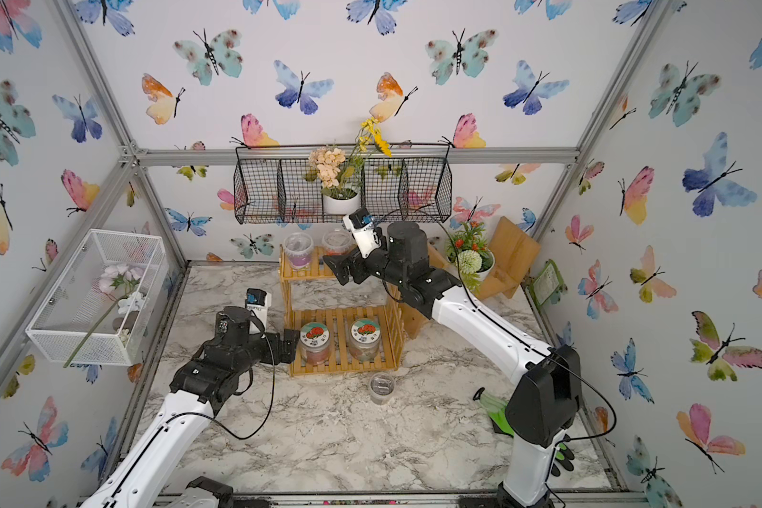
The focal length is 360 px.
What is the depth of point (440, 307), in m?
0.594
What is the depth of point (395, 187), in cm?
101.1
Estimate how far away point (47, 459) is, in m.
0.704
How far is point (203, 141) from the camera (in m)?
0.950
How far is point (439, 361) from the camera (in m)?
1.000
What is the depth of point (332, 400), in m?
0.925
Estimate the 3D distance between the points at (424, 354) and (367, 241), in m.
0.449
